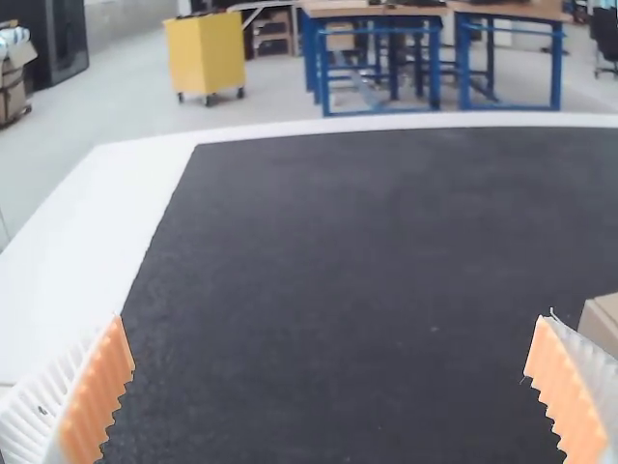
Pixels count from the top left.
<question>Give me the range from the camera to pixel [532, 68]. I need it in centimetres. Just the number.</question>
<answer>541.4</answer>
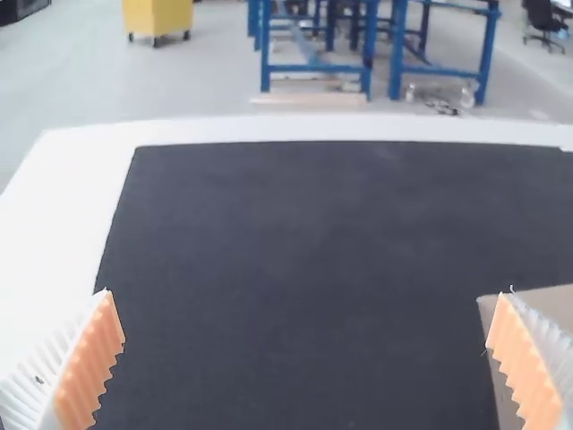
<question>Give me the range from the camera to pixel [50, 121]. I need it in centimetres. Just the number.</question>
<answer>290.1</answer>
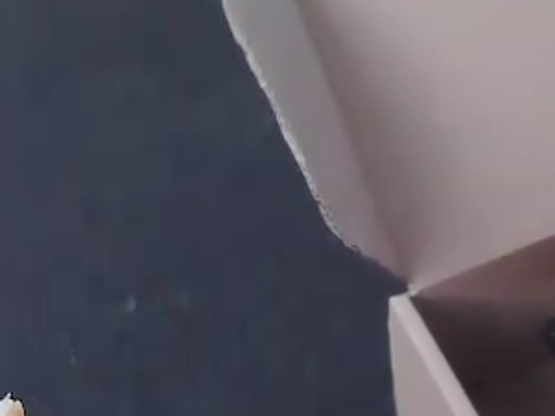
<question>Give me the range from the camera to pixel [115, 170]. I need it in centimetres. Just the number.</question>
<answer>49.0</answer>
